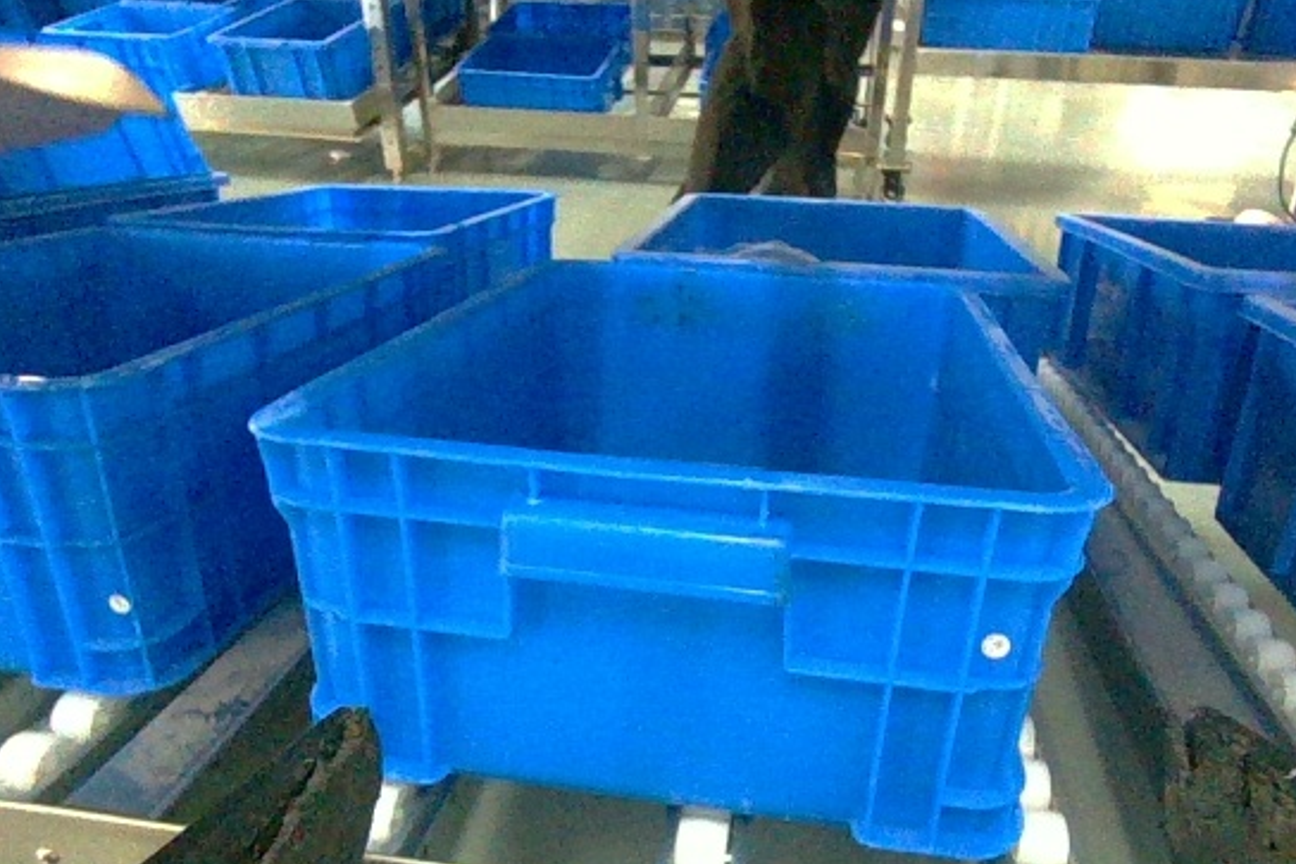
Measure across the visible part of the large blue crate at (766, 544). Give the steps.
True span ≈ 30.0 cm
Endpoints: (269, 475), (1065, 587)
Span in pixels = √((1065 - 269)² + (587 - 475)²) = 804 px
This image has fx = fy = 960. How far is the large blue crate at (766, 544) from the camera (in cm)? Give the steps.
Depth = focal length · true span / span in pixels = 960 · 30.0 / 804 = 35.8 cm
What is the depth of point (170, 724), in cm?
44.7
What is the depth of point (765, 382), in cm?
76.0
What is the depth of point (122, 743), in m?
0.47
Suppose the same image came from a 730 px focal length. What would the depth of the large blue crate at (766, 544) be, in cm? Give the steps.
Depth = focal length · true span / span in pixels = 730 · 30.0 / 804 = 27.2 cm
